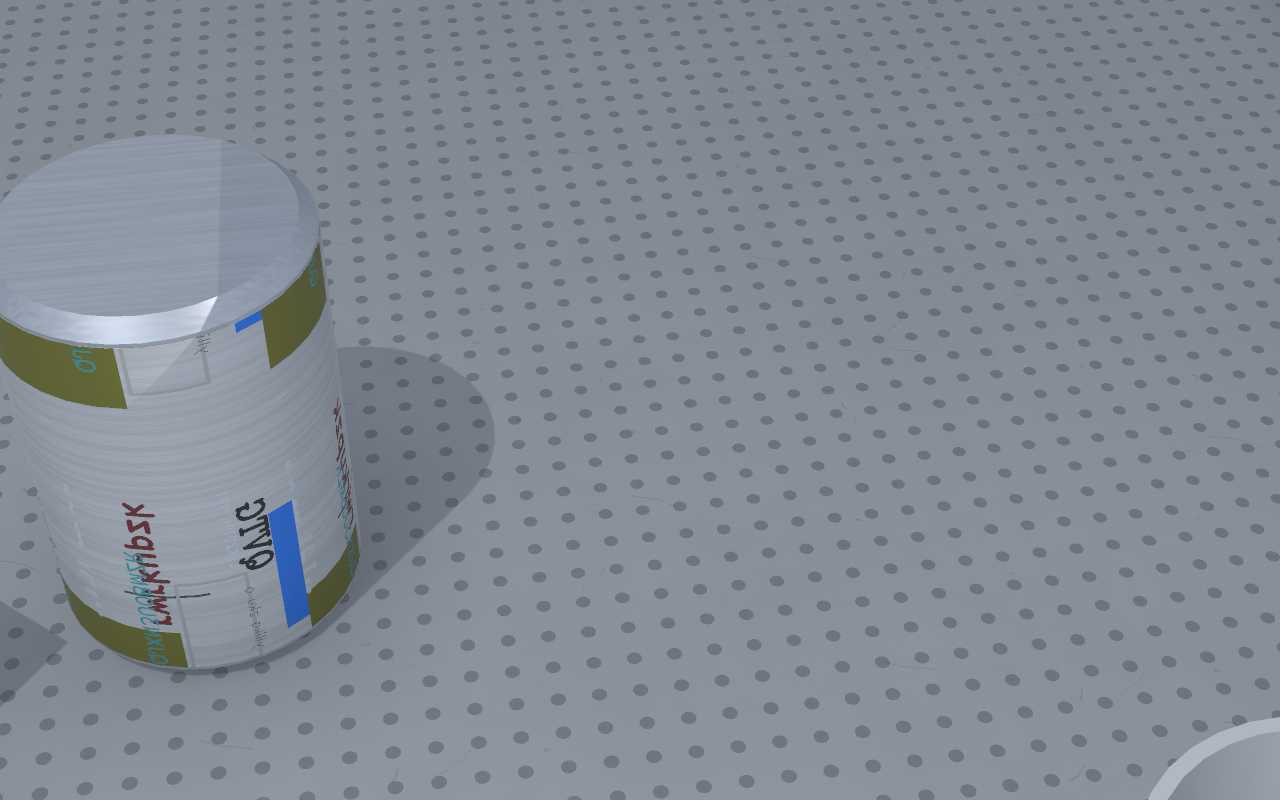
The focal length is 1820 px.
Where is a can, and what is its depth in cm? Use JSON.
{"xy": [180, 396], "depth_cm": 38.1}
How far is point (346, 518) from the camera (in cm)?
44.5
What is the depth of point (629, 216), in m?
0.583
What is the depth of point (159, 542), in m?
0.408
